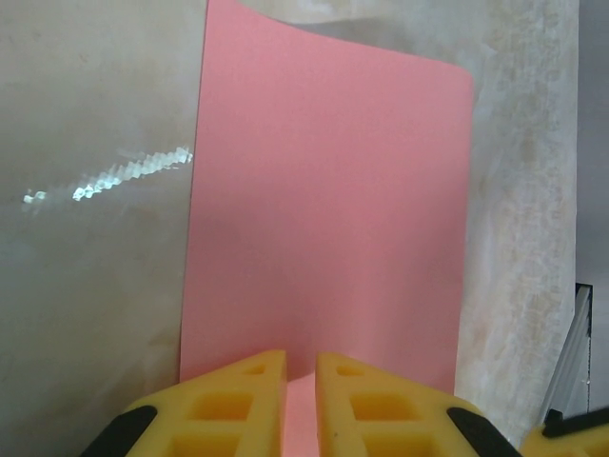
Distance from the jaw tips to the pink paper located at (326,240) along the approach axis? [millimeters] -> approx. 25 millimeters
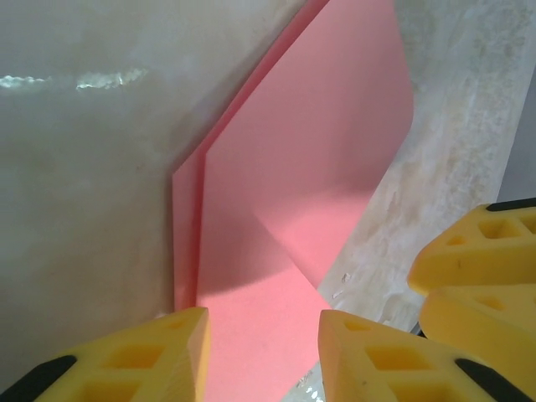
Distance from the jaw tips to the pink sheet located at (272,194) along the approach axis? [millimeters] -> approx. 36 millimeters
